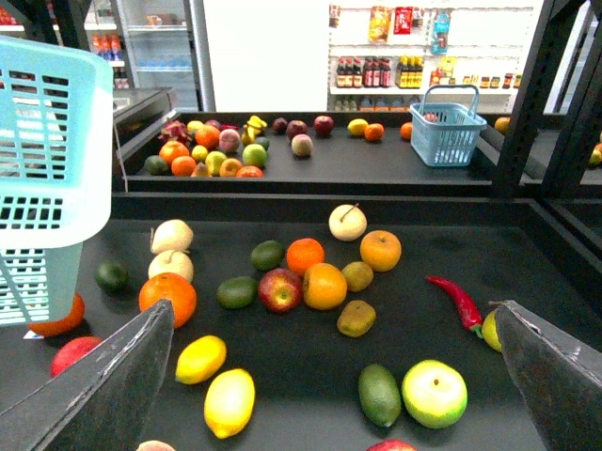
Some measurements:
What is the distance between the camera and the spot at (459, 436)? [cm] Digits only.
49.7
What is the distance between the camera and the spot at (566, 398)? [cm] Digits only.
7.7
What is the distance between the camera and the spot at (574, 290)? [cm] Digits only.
75.7
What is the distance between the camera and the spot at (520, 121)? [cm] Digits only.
89.3
